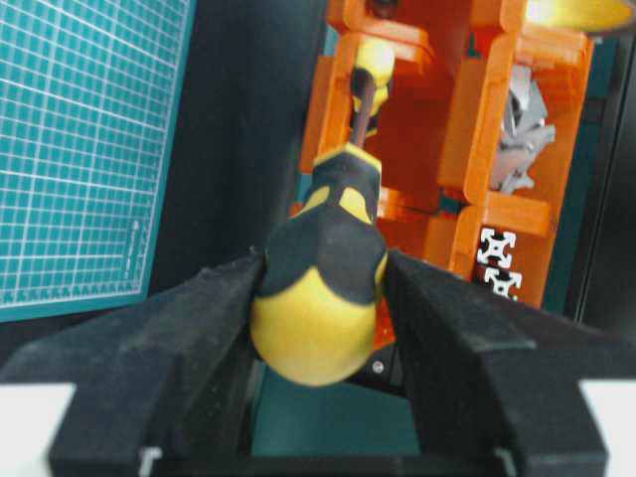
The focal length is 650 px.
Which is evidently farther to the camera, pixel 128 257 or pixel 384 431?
pixel 384 431

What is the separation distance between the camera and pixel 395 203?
438 mm

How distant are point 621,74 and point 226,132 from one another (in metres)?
0.33

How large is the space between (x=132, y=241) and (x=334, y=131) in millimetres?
176

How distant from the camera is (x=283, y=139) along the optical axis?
2.298ft

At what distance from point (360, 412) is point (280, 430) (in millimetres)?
99

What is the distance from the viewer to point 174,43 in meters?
0.48

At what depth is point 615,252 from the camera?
49.4cm

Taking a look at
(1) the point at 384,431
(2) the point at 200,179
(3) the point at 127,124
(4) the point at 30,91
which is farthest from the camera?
(1) the point at 384,431

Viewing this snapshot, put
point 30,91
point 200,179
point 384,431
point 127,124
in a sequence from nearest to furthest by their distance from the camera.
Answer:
point 30,91 < point 127,124 < point 200,179 < point 384,431

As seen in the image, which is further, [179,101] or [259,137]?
[259,137]

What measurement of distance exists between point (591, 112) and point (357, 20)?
0.22m

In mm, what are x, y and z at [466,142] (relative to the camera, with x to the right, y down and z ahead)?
(94, -65, 401)

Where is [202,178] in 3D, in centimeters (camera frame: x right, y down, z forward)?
(-9.7, -6.0, 55.8)

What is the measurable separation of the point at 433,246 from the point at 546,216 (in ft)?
0.23

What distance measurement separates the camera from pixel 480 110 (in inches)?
15.32

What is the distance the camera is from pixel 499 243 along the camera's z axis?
0.39 metres

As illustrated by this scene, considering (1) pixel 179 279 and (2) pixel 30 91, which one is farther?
(1) pixel 179 279

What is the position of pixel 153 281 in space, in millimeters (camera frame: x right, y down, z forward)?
(-129, 27, 520)

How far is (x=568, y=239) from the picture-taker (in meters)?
0.54

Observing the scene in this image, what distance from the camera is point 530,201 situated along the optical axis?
0.39m

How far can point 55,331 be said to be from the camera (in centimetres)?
41.8

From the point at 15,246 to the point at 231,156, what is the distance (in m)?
0.26
